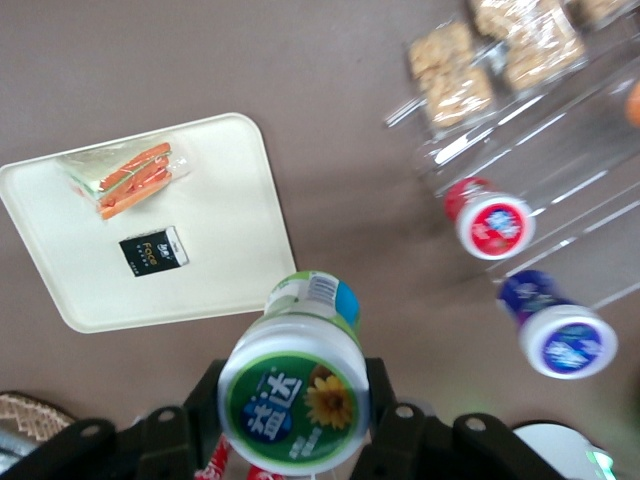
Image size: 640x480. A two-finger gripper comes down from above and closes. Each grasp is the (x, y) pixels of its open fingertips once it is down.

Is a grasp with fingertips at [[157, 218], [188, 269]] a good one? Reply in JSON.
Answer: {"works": true}

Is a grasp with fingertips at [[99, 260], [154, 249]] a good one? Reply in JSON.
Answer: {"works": false, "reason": "finger_hits_object"}

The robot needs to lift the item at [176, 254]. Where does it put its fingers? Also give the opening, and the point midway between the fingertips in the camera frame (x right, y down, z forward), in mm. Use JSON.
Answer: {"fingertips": [[148, 222], [177, 270]], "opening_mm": 77, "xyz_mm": [-222, 9, 528]}

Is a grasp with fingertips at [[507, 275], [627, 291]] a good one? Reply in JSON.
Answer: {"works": false, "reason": "slips"}

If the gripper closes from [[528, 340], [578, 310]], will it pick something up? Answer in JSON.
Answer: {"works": false, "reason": "too_narrow"}

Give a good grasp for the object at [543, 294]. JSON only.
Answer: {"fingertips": [[509, 351], [601, 297]]}

